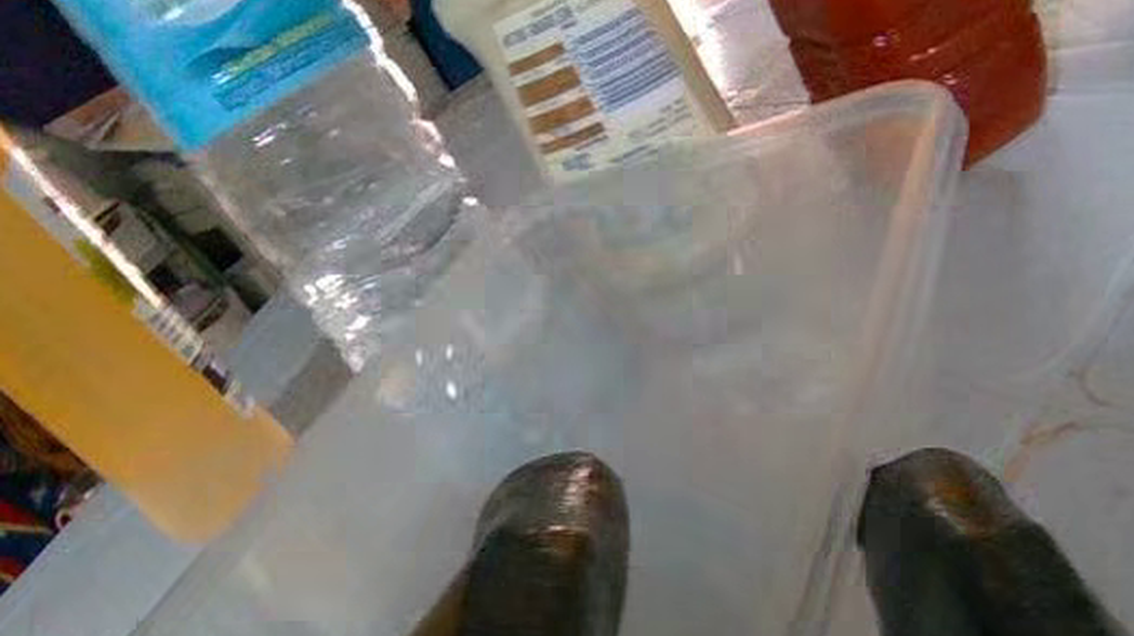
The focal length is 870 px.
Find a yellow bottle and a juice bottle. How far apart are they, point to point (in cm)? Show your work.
Yellow bottle: at (89, 371), depth ≈ 26.0 cm
Juice bottle: at (877, 5), depth ≈ 19.8 cm
Gap across the image ≈ 23.7 cm
Depth gap = 26.0 - 19.8 = 6.2 cm
Total distance = √(gap across the image² + depth gap²) = √(23.7² + 6.2²) = 24.5 cm
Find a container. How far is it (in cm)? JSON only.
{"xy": [565, 16], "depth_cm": 20.4}
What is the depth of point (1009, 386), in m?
0.159
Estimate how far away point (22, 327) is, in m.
0.250
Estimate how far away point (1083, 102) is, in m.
0.218
